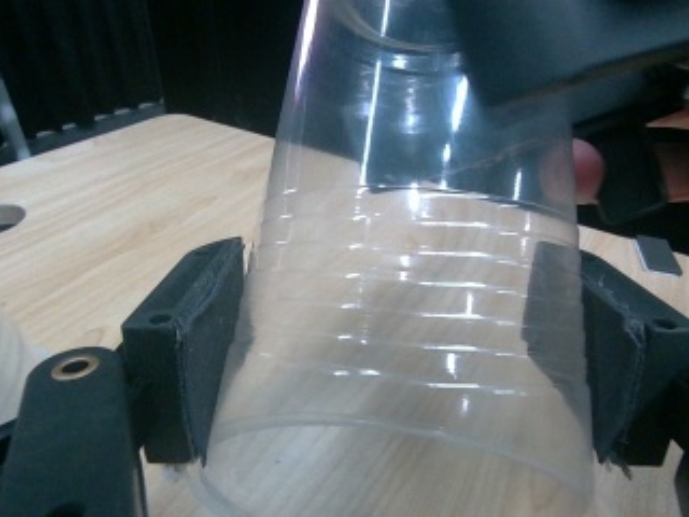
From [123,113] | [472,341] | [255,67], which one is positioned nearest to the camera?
[472,341]

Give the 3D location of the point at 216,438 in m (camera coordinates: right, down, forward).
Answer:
(-0.021, 0.030, 0.077)

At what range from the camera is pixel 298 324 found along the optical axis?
74 millimetres

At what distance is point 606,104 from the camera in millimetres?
124

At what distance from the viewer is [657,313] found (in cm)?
7.1

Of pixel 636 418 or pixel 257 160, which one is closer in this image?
pixel 636 418

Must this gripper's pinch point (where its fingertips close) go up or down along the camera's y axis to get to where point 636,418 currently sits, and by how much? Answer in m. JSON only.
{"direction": "down", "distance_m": 0.017}

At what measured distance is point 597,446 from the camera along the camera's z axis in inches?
3.03

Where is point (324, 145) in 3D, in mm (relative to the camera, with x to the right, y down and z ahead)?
(-3, -19, 80)

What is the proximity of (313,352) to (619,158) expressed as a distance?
109 mm

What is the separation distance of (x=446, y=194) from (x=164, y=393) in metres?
0.053

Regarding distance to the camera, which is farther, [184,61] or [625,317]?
[184,61]

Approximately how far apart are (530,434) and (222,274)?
2.26 inches

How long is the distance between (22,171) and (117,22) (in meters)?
2.113

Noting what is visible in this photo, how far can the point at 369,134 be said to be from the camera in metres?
0.077

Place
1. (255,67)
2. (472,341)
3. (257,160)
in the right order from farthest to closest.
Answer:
(255,67), (257,160), (472,341)

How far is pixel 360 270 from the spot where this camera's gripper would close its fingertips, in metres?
0.042

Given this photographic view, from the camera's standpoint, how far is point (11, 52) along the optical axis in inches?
71.69

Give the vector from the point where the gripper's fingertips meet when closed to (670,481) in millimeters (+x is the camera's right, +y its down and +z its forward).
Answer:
(124, 84, 76)

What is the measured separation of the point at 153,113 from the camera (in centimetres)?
229.5

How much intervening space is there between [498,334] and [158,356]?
51mm

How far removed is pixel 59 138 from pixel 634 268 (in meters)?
2.273

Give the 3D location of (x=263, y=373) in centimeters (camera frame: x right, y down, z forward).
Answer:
(-1.3, 1.8, 7.4)

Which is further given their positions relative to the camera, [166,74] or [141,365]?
[166,74]

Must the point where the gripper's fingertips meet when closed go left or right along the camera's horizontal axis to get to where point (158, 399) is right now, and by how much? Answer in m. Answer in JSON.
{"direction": "left", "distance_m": 0.038}

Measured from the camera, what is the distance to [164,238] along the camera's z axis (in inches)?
12.75

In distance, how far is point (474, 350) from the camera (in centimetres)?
6.7
